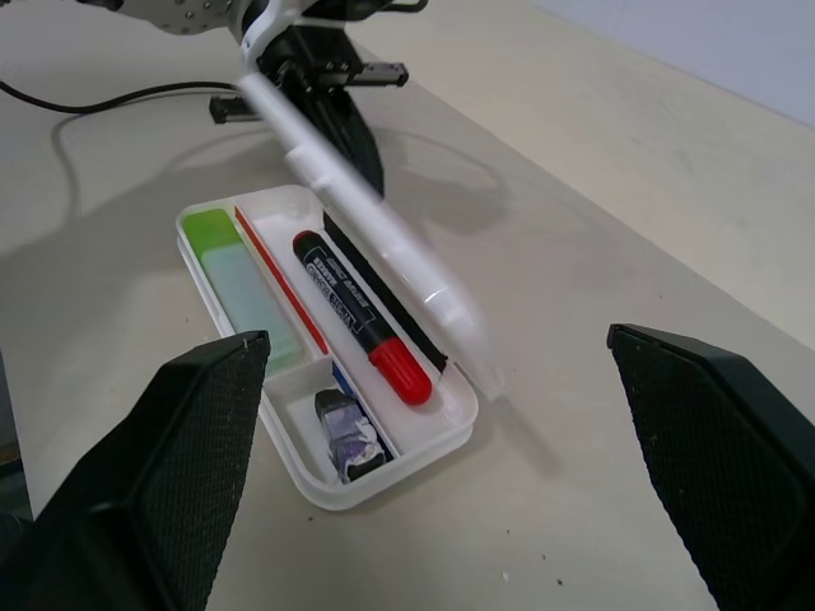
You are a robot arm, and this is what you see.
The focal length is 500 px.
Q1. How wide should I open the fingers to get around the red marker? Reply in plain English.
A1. The red marker has a width of 1.8 centimeters.

